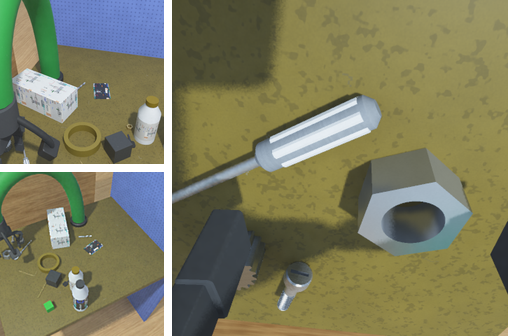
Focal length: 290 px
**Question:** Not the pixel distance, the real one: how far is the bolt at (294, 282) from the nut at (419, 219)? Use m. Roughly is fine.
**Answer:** 0.08 metres

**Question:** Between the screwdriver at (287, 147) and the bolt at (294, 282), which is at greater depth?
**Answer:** the bolt

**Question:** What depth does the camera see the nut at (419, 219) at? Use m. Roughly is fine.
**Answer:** 0.13 metres

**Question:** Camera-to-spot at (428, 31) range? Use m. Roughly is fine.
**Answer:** 0.09 metres

